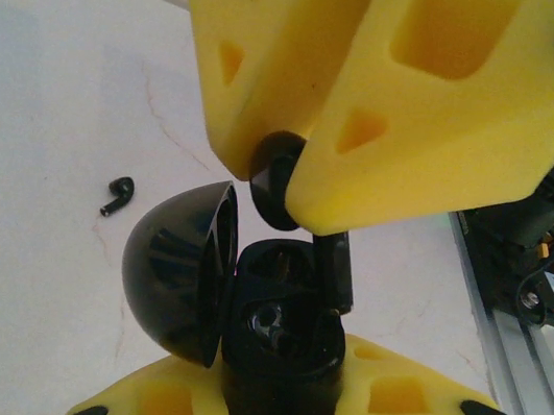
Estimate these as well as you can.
**Distance of the black case at (287, 375) from the lens?**
About 2.4 inches.

**In this image, is the dark moulded well at (271, 323) over 2.2 inches away from the camera? Return a boolean.**
True

**Compare the depth of the black earbud at (274, 179) and the point at (114, 126); which is closer to the camera?**
The black earbud at (274, 179).

**What's the 3D distance the point at (413, 226) to the black earbud at (274, 179)?**
About 12.5 inches.

**ok so the point at (374, 339) and the point at (175, 50), which one is further away from the camera in this shot**
The point at (175, 50).

